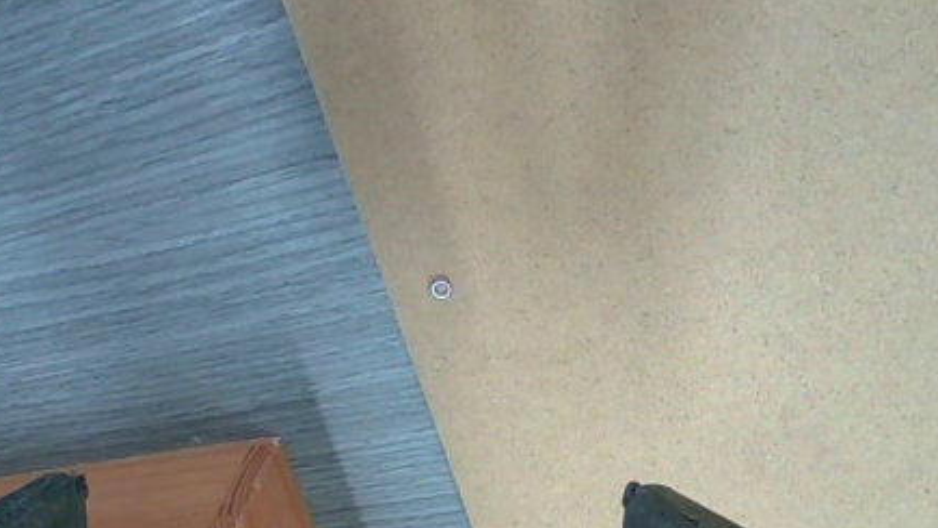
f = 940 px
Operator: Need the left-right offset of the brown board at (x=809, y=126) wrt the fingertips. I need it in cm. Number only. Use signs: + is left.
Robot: -8.7
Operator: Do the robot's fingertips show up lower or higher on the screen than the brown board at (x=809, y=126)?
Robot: lower
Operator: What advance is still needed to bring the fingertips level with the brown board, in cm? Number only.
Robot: 6.9
